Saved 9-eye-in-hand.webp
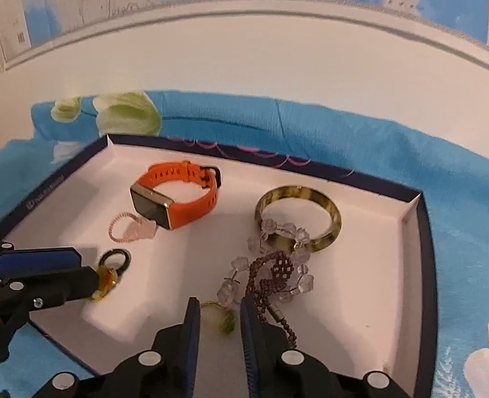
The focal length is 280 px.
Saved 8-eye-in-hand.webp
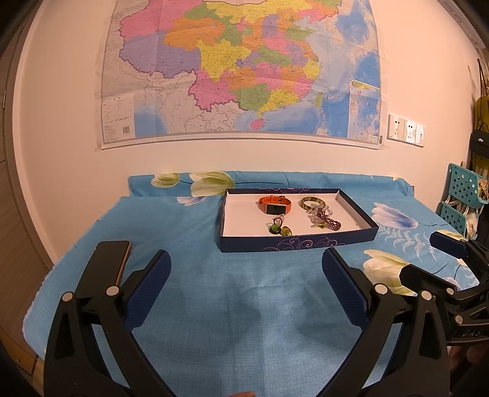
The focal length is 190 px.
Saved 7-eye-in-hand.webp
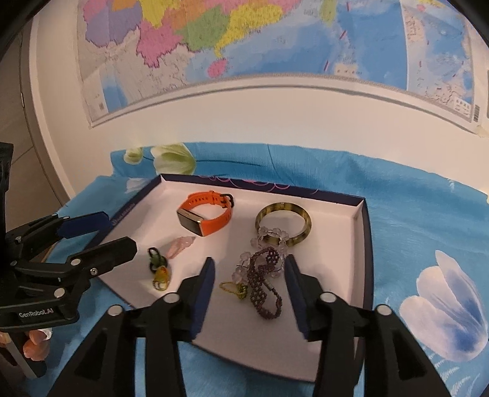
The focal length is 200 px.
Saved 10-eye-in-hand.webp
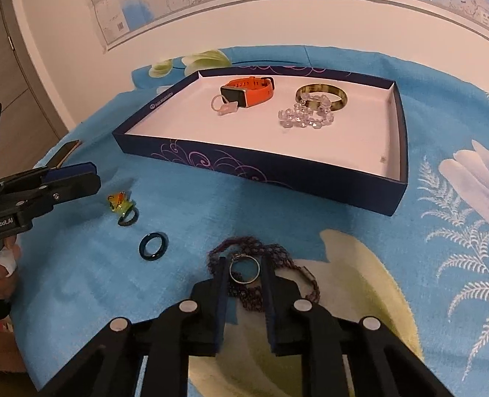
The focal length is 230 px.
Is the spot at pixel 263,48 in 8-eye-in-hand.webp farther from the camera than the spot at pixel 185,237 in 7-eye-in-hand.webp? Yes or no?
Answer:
Yes.
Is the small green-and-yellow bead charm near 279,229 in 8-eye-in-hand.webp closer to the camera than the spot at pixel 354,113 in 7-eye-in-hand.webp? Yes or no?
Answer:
No.
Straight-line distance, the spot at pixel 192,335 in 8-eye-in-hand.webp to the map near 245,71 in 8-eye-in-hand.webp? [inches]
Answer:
21.5in.
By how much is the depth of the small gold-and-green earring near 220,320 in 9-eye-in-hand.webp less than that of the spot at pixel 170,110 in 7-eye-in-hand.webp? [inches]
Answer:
7.6in.
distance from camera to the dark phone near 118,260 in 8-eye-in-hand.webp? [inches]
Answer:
9.4in.
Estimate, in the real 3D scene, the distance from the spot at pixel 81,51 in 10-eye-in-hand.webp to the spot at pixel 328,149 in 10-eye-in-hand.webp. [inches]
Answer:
36.0in.
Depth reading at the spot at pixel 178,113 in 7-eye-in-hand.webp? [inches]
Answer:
13.1in.
